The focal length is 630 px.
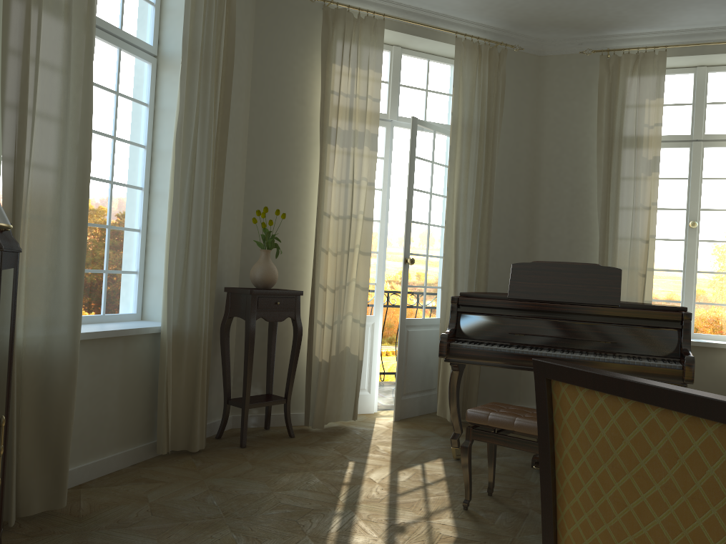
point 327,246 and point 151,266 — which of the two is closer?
point 151,266

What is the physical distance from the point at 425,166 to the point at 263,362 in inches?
90.0

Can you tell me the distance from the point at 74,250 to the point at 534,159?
4.42 meters

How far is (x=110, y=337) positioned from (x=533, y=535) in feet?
8.41

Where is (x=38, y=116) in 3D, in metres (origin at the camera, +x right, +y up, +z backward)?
(-1.55, 0.74, -3.02)

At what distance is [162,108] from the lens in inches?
174

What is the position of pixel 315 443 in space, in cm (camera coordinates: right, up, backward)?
(-35, -127, -470)

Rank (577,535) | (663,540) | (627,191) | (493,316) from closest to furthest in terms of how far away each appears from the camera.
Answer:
(663,540)
(577,535)
(493,316)
(627,191)

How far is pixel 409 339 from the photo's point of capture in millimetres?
5699

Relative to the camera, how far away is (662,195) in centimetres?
601

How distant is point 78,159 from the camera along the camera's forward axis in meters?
3.16

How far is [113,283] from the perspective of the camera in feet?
13.7

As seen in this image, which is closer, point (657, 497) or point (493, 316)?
point (657, 497)

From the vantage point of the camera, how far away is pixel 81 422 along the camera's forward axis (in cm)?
357

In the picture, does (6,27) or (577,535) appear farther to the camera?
(6,27)

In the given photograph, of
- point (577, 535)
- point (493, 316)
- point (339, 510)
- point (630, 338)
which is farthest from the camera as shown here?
point (493, 316)

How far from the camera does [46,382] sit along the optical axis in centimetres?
307

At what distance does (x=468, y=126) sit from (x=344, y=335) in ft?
7.06

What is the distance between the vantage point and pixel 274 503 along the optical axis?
3.44m

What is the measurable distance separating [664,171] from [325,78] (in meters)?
3.35

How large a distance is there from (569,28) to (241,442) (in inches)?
178

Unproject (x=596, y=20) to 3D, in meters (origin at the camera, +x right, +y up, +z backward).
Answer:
(2.03, 2.19, -5.51)

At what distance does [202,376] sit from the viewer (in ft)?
14.0
